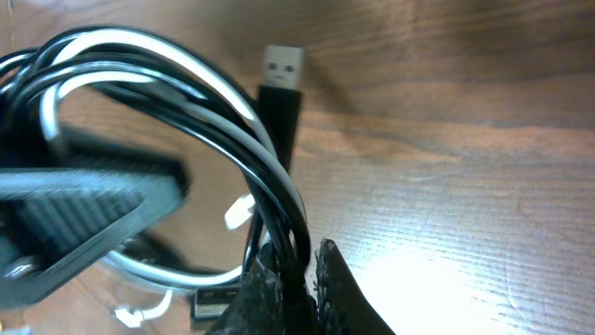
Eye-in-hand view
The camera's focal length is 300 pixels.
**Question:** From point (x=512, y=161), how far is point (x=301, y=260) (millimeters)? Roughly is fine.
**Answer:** 149

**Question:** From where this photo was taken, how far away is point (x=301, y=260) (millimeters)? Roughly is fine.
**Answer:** 86

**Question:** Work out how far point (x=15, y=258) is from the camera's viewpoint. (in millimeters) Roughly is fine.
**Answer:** 109

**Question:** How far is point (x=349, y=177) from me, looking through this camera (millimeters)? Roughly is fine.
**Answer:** 226

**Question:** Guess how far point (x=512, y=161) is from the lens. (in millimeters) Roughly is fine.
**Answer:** 168

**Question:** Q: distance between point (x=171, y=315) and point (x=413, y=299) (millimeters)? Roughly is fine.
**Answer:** 303

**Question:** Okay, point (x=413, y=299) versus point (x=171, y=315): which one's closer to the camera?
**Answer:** point (x=413, y=299)

